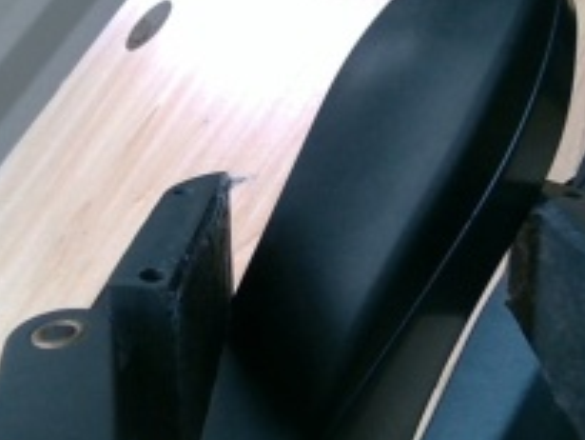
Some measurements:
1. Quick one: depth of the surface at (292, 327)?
87 millimetres
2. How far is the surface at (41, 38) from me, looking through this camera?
1451 millimetres
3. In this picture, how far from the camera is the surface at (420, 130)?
82 millimetres
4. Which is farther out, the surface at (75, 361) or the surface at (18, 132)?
the surface at (18, 132)
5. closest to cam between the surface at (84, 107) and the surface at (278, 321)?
the surface at (278, 321)
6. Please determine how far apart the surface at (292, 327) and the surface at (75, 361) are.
32 millimetres
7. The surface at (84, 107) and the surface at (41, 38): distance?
1124 millimetres
